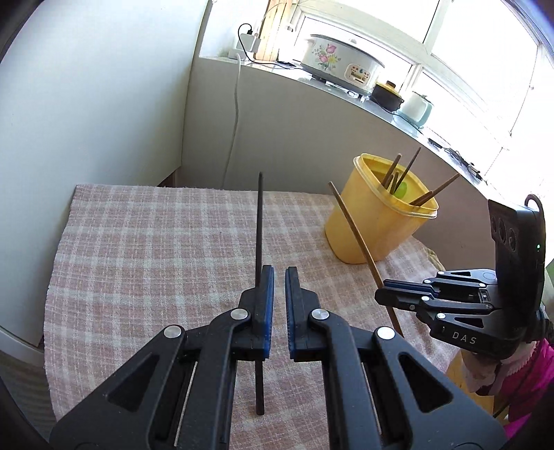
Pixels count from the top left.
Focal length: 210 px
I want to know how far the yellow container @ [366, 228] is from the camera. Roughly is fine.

28 cm, roughly.

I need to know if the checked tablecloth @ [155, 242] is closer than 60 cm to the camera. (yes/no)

yes

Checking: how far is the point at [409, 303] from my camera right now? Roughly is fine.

It's about 14 cm away.

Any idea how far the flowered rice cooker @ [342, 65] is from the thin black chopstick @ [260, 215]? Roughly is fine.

Just about 51 cm.

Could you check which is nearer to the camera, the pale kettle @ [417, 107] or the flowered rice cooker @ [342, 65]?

The flowered rice cooker, by the look of it.

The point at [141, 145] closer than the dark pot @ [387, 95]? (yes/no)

yes

